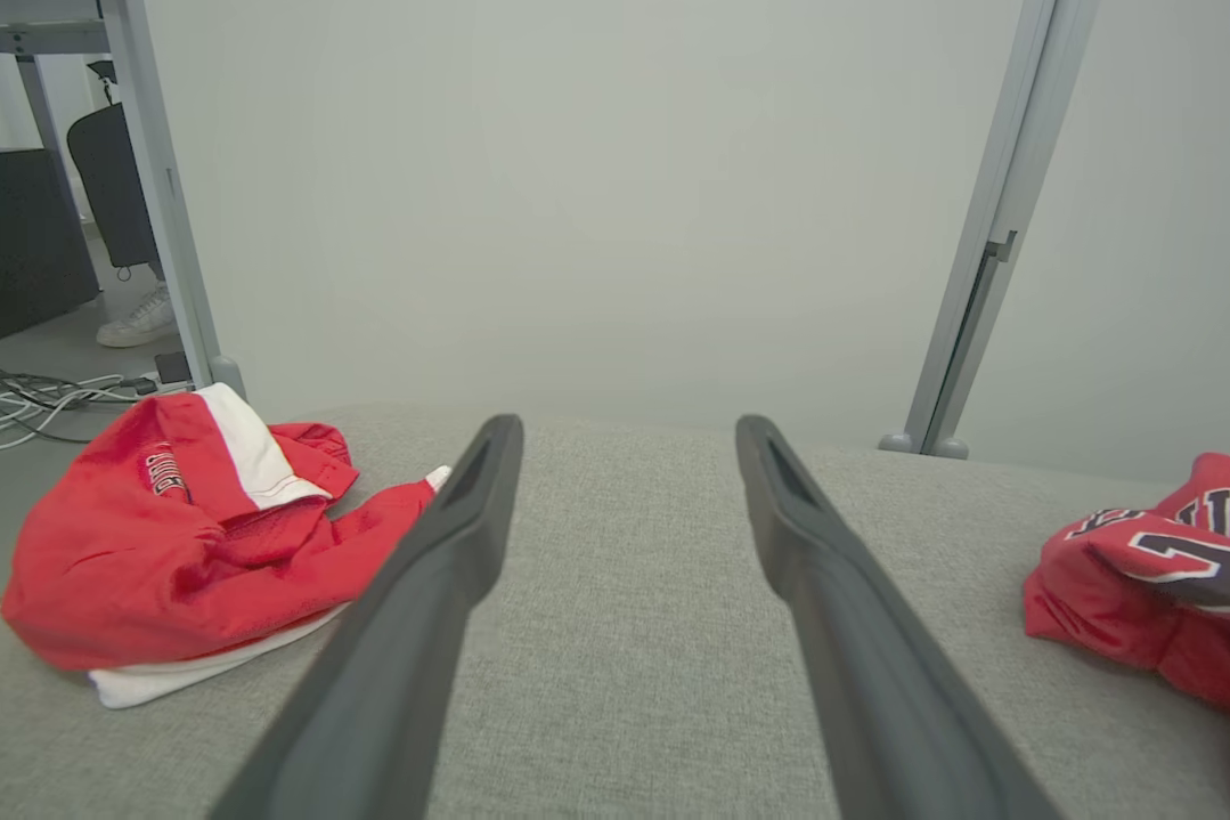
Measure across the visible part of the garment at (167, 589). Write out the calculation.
True span ≈ 15.3 cm
Opposite edges: (97, 683), (291, 424)
Span in the image = √((291 - 97)² + (683 - 424)²) = 324 px
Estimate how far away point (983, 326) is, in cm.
64.7
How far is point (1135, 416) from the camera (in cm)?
66.2
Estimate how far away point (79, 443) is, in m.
1.058
